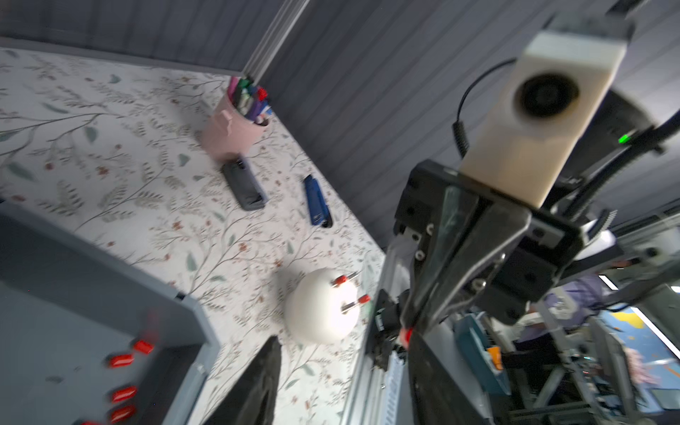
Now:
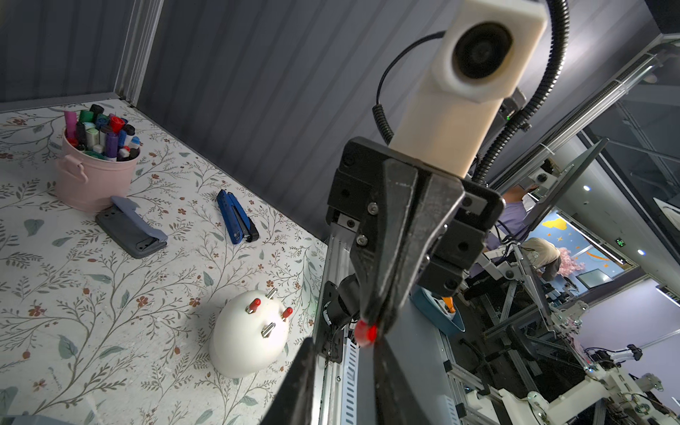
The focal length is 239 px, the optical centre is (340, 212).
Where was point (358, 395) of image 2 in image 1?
[398, 409]
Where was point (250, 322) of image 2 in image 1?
[332, 295]
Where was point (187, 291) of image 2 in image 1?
[274, 251]
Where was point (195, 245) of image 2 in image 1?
[284, 215]
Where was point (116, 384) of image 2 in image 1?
[217, 307]
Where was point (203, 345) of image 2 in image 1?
[280, 303]
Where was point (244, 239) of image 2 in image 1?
[321, 223]
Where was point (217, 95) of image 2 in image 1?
[325, 91]
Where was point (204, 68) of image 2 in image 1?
[321, 66]
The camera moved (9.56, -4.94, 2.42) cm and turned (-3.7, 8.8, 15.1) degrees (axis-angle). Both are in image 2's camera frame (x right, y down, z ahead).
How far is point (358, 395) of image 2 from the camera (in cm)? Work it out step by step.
In image 1: (398, 409)
Lens distortion: small, but non-square pixels can throw off triangulation
Depth by eye: about 51.9 cm
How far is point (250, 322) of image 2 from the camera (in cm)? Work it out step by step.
In image 1: (332, 295)
Lens distortion: small
Corrected for the turn = (332, 295) rotated by (3.7, -8.8, -15.1) degrees = (316, 283)
Shift in x = 316 - 250 = 66 px
Pixels from centre = 316 - 340 = -24 px
Depth = (focal length * move right - pixels from centre * move ahead) / shift = (239 * 9.56 - (-24) * 2.42) / 66 = (2284.84 - (-58.08)) / 66 = 2342.92 / 66 = 35.5 cm
